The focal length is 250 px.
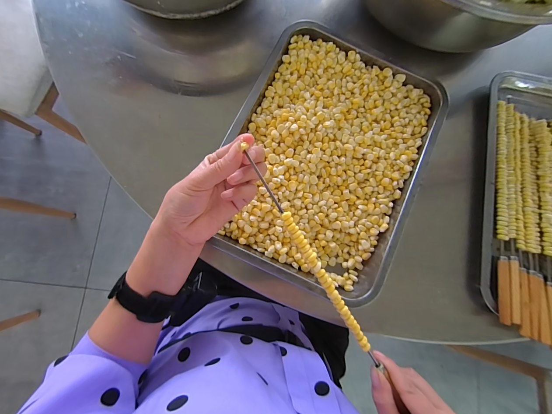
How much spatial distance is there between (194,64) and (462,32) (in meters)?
0.426

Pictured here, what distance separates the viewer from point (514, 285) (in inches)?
13.43

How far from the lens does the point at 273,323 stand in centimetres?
37.5

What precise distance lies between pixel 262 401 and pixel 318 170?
0.263 meters

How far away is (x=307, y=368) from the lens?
28.9 centimetres

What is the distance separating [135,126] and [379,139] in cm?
35.7

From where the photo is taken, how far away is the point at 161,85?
380mm

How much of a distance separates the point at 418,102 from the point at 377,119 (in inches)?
2.94

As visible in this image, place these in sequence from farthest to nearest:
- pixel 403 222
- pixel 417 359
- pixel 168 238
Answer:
1. pixel 417 359
2. pixel 403 222
3. pixel 168 238

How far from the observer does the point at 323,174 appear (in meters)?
0.342

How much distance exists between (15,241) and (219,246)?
1173 millimetres

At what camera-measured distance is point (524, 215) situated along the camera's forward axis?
0.363 metres

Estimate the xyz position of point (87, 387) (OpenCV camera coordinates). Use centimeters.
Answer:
(-17.3, 16.5, 22.8)

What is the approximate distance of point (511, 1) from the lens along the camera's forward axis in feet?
0.943

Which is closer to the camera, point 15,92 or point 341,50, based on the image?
point 341,50

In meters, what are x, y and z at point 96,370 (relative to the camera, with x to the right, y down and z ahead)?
(-0.174, 0.158, 0.240)

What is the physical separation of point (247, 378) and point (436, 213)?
34.0 centimetres

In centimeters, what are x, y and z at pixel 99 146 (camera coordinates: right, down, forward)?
(-25.9, -8.9, 36.4)

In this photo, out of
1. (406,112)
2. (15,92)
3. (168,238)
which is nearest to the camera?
(168,238)

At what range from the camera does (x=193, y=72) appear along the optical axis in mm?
392

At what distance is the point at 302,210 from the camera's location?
1.106ft

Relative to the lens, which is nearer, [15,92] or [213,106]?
[213,106]

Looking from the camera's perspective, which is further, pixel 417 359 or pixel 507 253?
pixel 417 359
